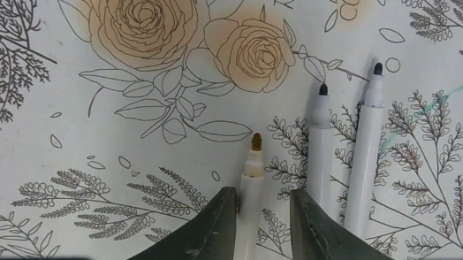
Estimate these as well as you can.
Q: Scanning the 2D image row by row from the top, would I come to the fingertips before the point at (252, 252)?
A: yes
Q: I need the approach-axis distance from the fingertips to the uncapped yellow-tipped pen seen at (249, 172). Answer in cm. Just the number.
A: 0.9
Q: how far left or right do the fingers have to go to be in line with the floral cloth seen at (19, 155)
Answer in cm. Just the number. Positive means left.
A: 8.7
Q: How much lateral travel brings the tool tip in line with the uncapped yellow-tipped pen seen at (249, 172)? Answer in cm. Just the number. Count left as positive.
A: 0.5
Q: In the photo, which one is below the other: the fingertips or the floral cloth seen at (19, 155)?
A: the fingertips
